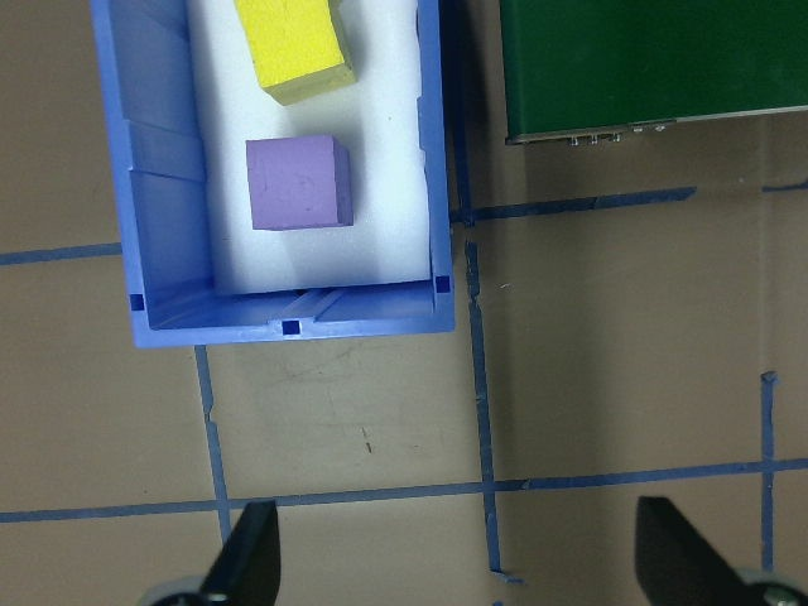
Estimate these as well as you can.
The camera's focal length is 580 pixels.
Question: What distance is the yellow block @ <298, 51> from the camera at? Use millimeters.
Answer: ~380 millimeters

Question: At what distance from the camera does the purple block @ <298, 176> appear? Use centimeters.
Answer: ~39.4 centimeters

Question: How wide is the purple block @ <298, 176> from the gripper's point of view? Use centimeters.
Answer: ~7.2 centimeters

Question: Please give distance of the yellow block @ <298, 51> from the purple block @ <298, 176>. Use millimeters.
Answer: ~80 millimeters

